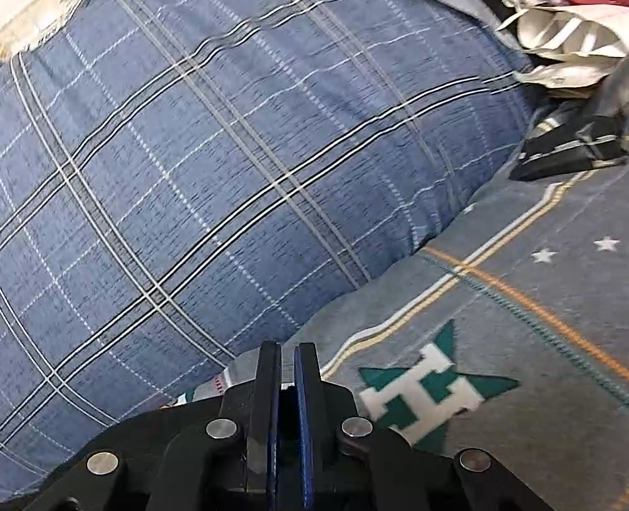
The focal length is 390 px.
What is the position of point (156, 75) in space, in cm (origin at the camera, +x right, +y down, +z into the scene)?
(-15.0, -17.6, 32.3)

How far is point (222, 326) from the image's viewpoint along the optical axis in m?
0.352

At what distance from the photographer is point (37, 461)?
0.331 metres

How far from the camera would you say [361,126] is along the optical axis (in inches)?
13.79

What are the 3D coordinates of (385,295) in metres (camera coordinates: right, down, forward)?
(0.059, 0.033, 0.316)

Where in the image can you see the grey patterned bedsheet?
(587, 322)

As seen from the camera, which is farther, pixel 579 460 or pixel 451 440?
pixel 451 440

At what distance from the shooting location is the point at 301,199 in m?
0.344

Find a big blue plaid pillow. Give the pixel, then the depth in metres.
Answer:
(149,197), 0.328 metres

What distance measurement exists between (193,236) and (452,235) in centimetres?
23.8

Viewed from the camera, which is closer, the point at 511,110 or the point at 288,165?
the point at 288,165

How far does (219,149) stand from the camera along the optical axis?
13.09 inches

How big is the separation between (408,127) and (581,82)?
7.89 inches

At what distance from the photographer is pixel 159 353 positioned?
34.3 cm

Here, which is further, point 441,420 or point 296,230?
point 296,230

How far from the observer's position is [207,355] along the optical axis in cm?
35.6

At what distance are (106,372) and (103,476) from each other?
0.332 m

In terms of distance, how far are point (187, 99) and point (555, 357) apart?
0.355 m

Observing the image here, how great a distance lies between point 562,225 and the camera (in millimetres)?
246
